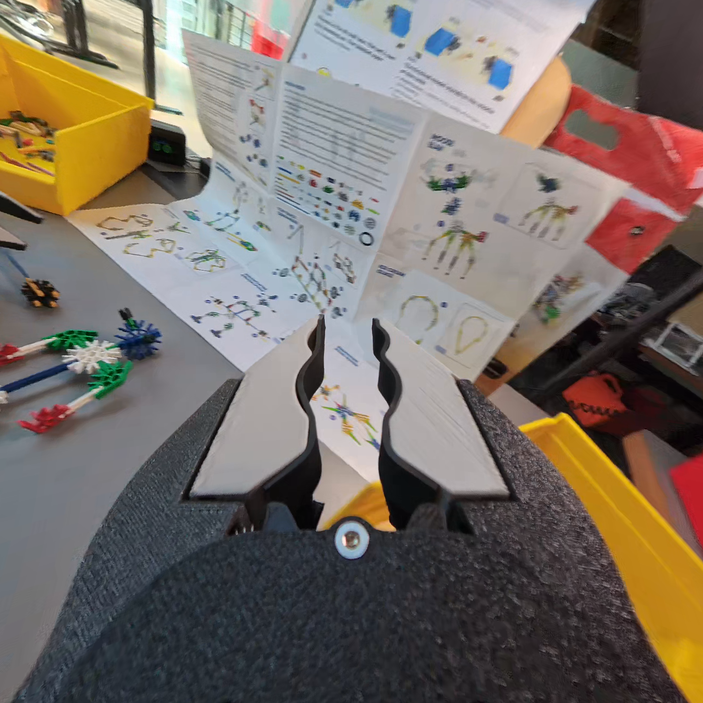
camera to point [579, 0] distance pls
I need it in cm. 29.6
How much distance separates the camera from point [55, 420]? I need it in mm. 218
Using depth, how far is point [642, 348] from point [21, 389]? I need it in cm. 184.1
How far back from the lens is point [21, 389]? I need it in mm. 235
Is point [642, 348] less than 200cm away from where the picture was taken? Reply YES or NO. YES
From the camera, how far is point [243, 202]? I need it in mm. 490
